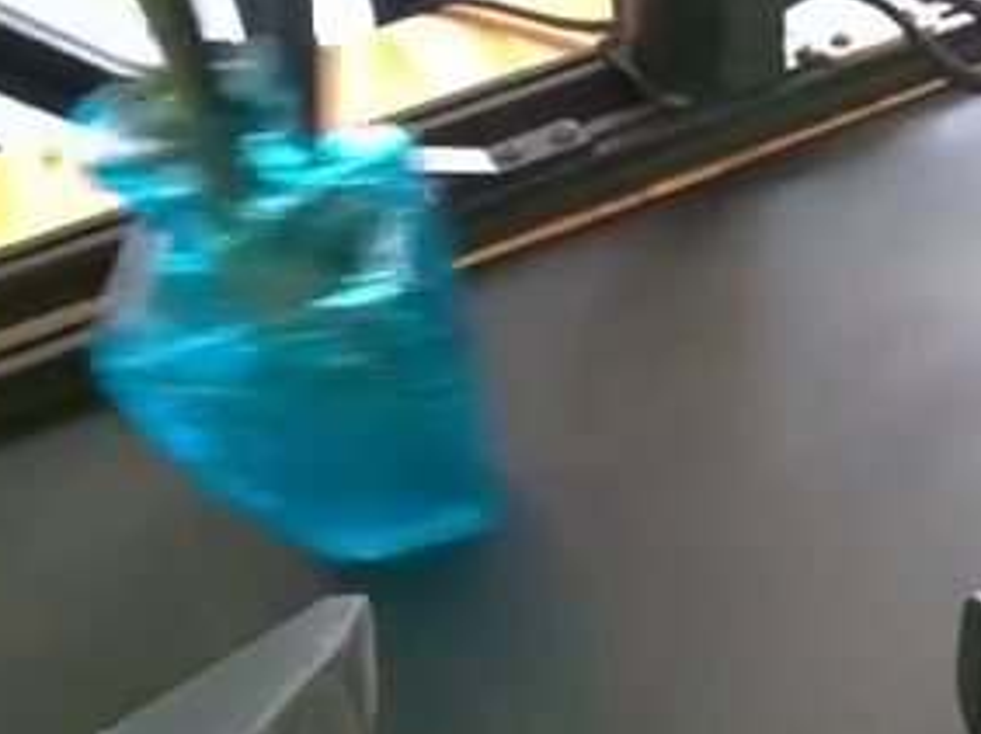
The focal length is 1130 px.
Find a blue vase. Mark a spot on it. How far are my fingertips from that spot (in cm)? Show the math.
Where the fingertips would meet: pixel (692, 641), depth: about 10.9 cm
Blue vase: pixel (304, 346), depth: about 24.2 cm
Ahead = object depth - fingertip depth = 24.2 - 10.9 = 13.3 cm
Right of the fingertips: about -7.0 cm
Down from the fingertips: about -4.0 cm
Straight-line distance = sqrt(ahead^2 + right^2 + down^2) = sqrt(13.3^2 + (-7.0)^2 + (-4.0)^2) = 15.6 cm
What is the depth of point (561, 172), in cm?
39.3
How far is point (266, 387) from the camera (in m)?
0.24
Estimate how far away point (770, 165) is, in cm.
41.5
